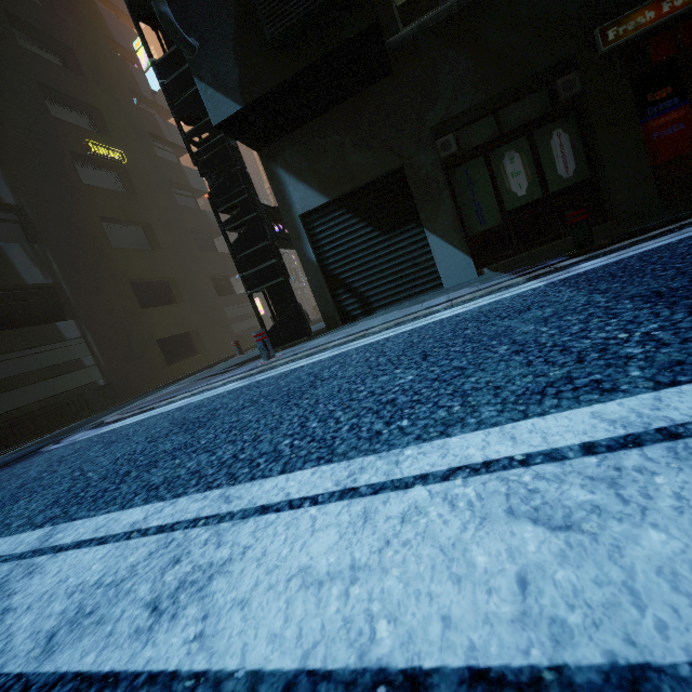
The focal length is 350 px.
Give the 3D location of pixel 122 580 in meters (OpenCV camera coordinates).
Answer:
(-0.72, 0.76, 1.12)

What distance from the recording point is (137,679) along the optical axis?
77 centimetres

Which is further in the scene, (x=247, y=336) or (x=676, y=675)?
(x=247, y=336)

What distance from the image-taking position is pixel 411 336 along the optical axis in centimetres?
342

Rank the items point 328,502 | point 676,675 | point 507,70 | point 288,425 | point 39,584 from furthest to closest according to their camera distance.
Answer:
point 507,70 > point 288,425 > point 39,584 > point 328,502 > point 676,675

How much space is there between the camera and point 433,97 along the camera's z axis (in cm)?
621

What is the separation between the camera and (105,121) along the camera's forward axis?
17.8 metres

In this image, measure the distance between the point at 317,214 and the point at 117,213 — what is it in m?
14.5

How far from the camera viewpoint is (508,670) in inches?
20.8

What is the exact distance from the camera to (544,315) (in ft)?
7.64

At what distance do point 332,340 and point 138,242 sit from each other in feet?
57.0

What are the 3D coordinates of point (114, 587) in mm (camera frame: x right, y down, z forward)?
(-736, 767, 1098)

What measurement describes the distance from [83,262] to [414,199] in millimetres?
14406

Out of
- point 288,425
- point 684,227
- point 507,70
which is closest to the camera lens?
point 288,425

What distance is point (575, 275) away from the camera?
3312 millimetres

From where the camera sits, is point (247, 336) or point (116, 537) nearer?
point (116, 537)

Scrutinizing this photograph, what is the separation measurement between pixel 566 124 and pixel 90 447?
8.97m

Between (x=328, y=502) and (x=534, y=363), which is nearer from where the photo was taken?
(x=328, y=502)

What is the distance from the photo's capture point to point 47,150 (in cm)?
1438

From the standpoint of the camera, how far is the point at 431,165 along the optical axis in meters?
6.46

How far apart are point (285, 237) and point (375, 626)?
31.0ft

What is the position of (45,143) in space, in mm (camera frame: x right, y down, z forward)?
(-12520, -8459, 14438)

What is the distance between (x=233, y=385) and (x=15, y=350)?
11.1 m
